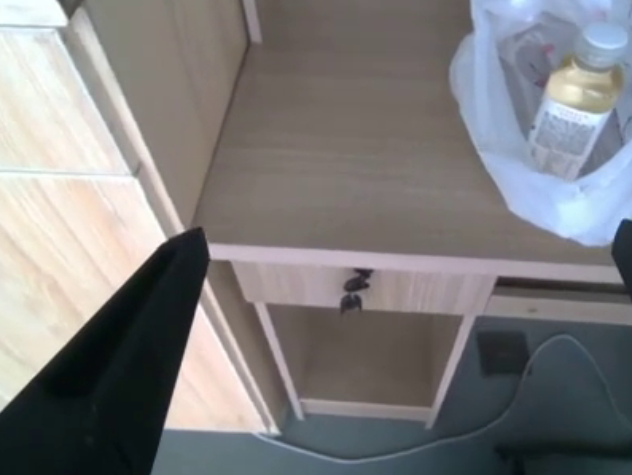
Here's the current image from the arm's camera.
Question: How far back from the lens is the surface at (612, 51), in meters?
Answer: 0.410

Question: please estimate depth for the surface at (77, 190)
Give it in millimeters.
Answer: 463

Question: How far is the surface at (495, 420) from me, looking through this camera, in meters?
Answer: 1.086

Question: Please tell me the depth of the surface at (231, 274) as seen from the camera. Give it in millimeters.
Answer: 670

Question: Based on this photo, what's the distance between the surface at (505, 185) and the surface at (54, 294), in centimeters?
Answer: 50.5

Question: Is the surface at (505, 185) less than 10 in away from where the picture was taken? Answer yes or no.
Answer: No

